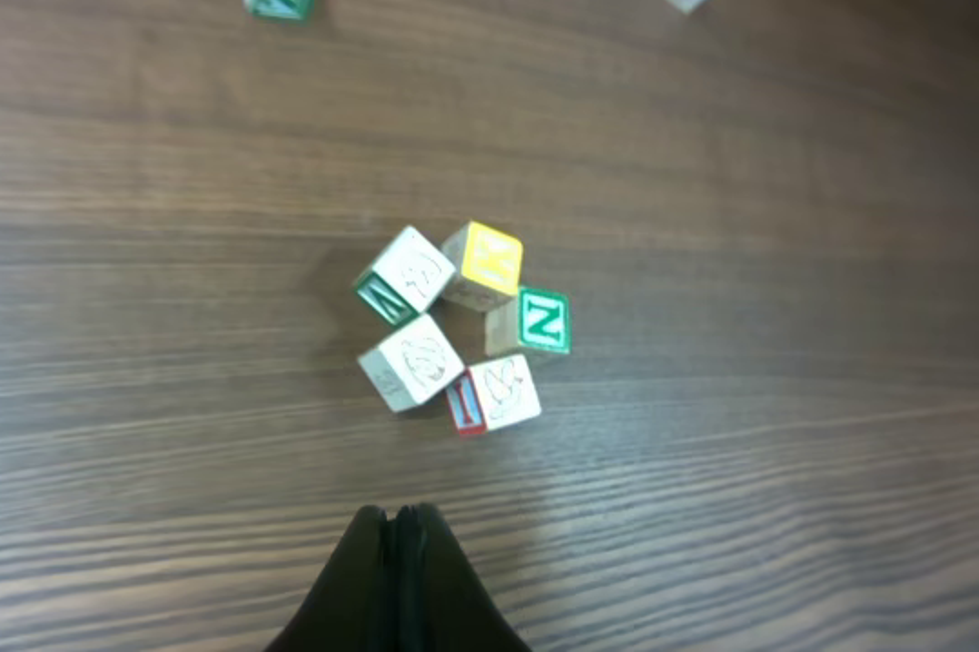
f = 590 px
Q1. Is the breadth of the green-marked cube near <529, 324> smaller than 4 inches? Return JSON.
A1. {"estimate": true}

Q2. What's the camera's distance to the green-marked cube near <529, 324>? I need it in inches. Round it. Return JSON.
A2. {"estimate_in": 11}

